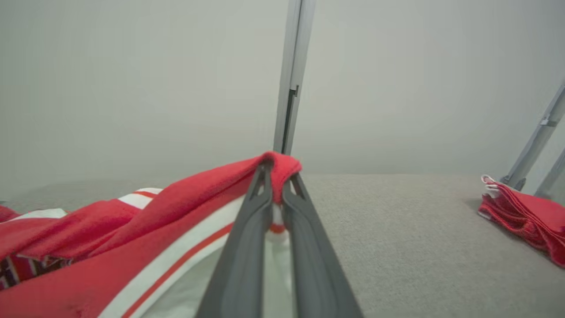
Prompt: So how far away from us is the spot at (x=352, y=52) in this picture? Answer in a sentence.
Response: Along the camera's viewing axis, the spot at (x=352, y=52) is 0.624 metres out.

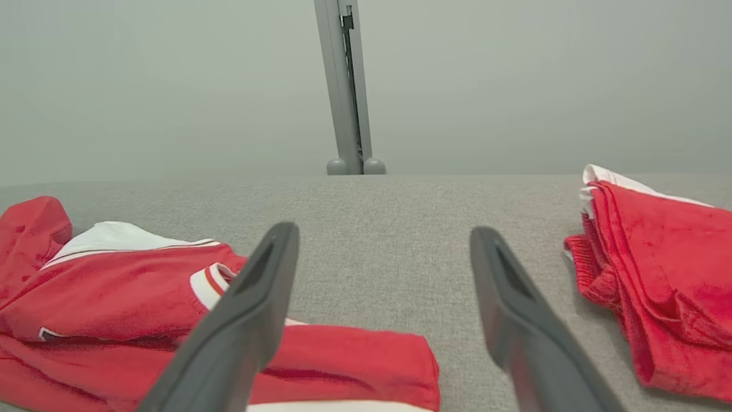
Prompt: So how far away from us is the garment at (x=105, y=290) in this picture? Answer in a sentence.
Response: Along the camera's viewing axis, the garment at (x=105, y=290) is 0.280 metres out.

